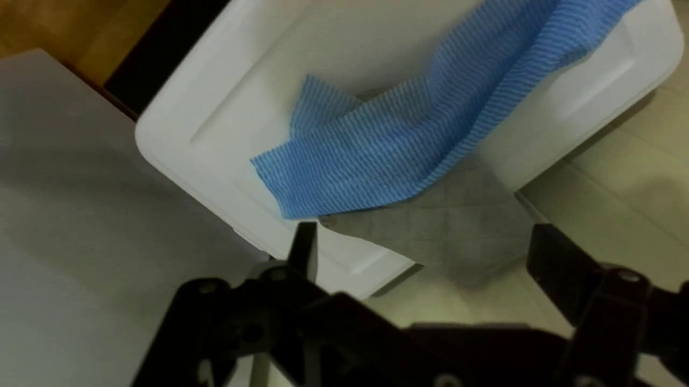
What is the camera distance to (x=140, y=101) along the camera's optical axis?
0.60 metres

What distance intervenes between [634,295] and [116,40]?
49.90 inches

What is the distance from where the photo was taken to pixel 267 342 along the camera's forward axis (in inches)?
4.57

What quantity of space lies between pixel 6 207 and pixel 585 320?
81.2cm

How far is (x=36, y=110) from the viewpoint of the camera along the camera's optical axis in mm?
838

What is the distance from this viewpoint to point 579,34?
40.4 cm

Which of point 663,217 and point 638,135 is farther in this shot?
point 638,135

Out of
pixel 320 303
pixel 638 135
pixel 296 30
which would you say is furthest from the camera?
pixel 638 135

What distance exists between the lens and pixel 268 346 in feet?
0.38

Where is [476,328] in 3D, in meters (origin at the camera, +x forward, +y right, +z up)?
(0.096, 0.032, -0.033)

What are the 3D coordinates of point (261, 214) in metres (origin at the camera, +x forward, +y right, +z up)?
(0.543, -0.116, -0.026)

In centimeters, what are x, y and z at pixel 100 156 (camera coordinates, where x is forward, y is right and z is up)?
(87.5, -54.4, 8.6)

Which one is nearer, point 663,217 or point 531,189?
point 663,217

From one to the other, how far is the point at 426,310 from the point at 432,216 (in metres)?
0.21

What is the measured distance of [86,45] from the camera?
1.07m

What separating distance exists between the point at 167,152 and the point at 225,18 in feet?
0.59

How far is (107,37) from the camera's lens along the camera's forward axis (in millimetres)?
1063

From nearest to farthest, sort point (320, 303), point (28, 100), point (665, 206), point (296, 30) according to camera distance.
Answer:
point (320, 303) → point (296, 30) → point (665, 206) → point (28, 100)

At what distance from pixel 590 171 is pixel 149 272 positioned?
2.548ft

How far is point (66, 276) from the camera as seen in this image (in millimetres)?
629

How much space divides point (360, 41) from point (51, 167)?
2.201 feet

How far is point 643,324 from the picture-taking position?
0.09m
